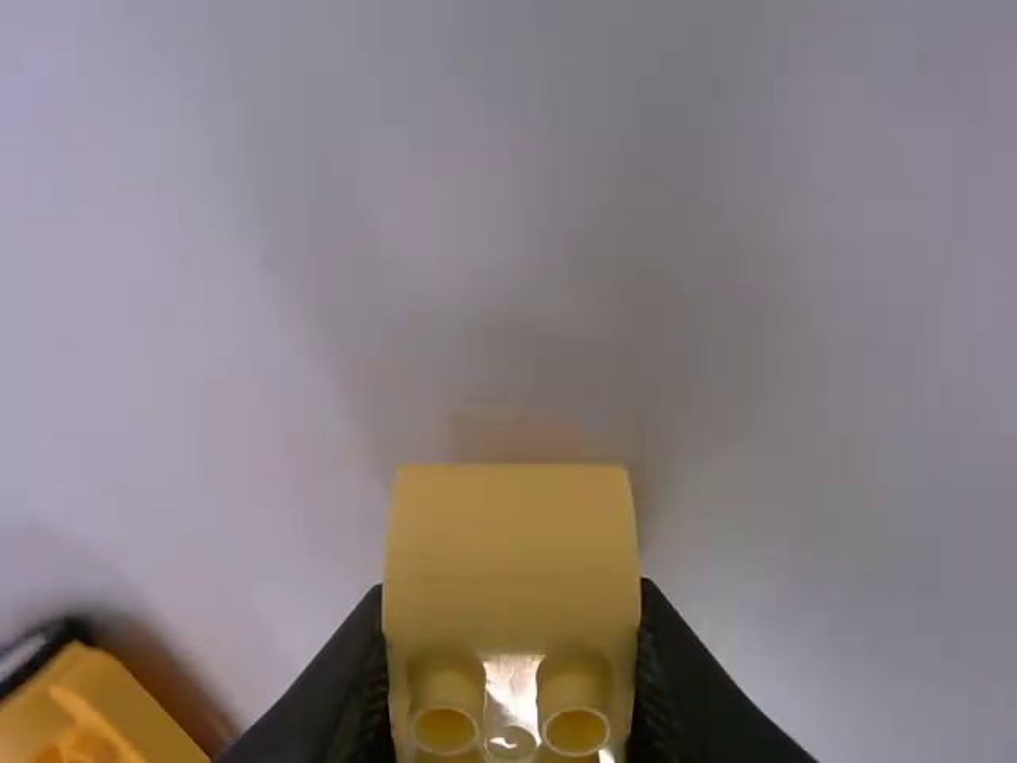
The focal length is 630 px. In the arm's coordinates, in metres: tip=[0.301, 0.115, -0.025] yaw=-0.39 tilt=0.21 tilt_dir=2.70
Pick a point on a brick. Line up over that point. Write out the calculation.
Brick: at (512, 557)
Going straight down, the gripper lands at: (515, 617)
Offset right in the image ≈ 0.001 m
Offset up in the image ≈ 0.020 m
Image right, in the arm's axes = (cos(yaw), sin(yaw)) = (cos(-0.39), sin(-0.39)) = (0.925, -0.380)
Image up, in the arm's axes = (-sin(yaw), cos(yaw)) = (0.380, 0.925)
Move = offset right × image right + offset up × image up = 0.001 × (0.925, -0.380) + 0.020 × (0.380, 0.925) = (0.009, 0.018) m
New position = tip + move = (0.301, 0.115) + (0.009, 0.018) = (0.310, 0.133) m
Length of the move = √(0.009² + 0.018²) = 0.02012 m
Lined up already (within 0.02 m)? 0.02012 ≥ 0.02, so no
